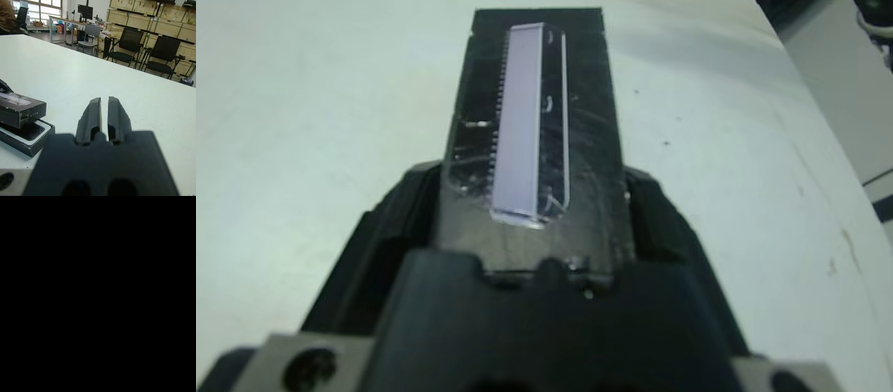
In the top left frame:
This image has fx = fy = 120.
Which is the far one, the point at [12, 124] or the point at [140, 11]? The point at [140, 11] is further away.
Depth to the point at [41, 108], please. Looks like 0.20 meters.
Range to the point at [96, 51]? Roughly 2.70 meters.
